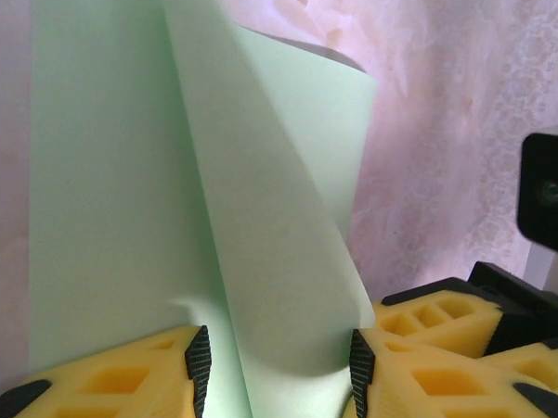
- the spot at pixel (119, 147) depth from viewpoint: 0.071 m
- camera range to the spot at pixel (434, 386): 0.071 m
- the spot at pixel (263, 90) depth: 0.090 m
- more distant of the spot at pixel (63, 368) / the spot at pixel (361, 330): The spot at pixel (361, 330)
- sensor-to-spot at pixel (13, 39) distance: 0.056 m
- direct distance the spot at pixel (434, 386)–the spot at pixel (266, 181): 0.057 m
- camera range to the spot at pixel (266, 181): 0.091 m
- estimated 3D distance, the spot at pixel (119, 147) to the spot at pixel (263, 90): 0.038 m
